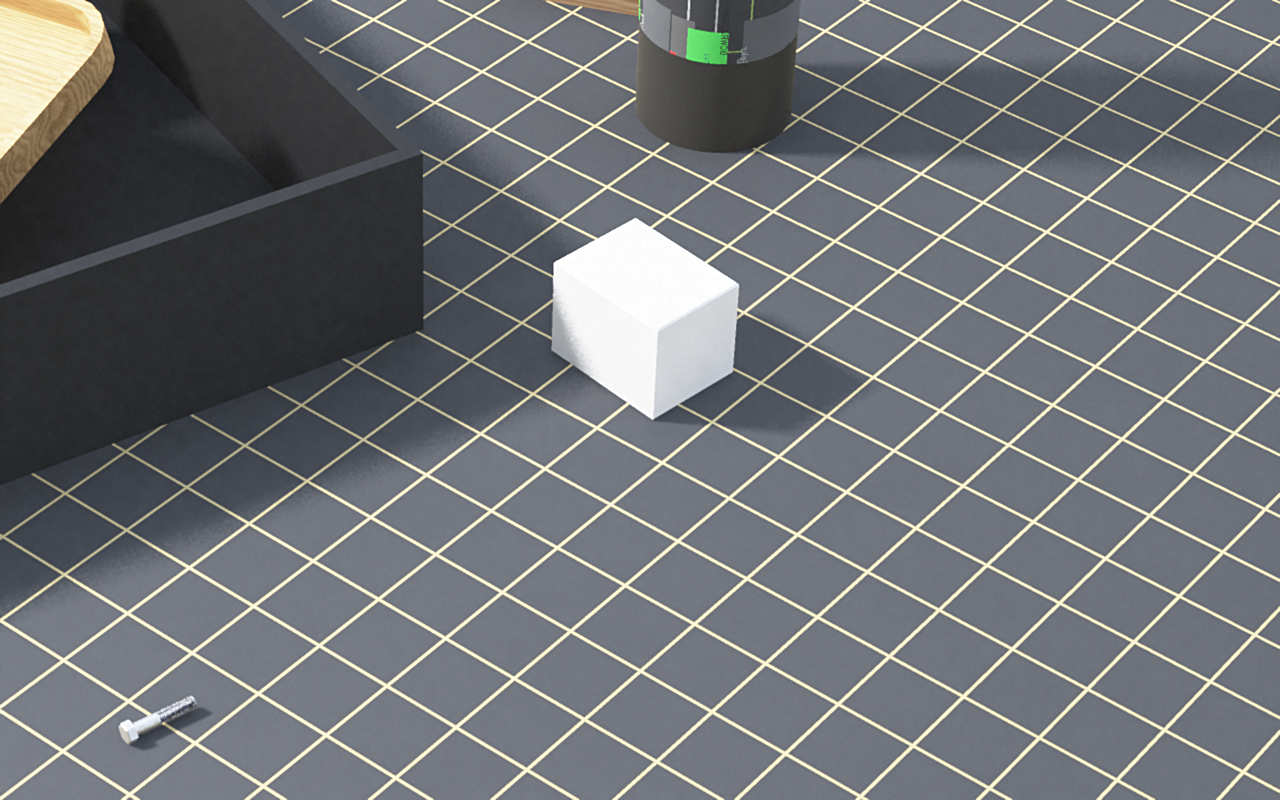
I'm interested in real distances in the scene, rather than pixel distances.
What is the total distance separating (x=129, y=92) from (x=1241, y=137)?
42.4 cm

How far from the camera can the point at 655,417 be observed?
3.741ft

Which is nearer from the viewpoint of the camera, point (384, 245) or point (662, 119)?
point (384, 245)

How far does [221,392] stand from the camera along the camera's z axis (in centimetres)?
113.5

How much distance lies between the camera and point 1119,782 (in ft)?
3.335

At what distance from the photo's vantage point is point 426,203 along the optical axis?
123.1 centimetres

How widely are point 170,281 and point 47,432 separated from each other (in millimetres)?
64

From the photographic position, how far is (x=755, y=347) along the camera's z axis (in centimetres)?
117.3

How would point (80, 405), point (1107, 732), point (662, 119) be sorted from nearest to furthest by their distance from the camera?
point (1107, 732), point (80, 405), point (662, 119)

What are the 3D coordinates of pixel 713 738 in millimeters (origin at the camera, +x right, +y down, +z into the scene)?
(22, 103, 1024)

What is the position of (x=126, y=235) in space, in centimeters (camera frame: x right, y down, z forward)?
(-18.4, -5.9, 120.4)

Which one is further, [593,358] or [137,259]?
[593,358]

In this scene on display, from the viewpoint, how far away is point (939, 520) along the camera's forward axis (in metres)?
1.106

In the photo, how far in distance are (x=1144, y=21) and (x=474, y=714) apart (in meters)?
0.475

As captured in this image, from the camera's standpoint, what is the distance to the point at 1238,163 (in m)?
1.272

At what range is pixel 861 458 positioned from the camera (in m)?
1.129

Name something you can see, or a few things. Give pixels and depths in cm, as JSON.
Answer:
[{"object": "block", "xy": [644, 318], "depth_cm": 112.0}]

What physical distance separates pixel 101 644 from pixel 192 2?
11.53 inches
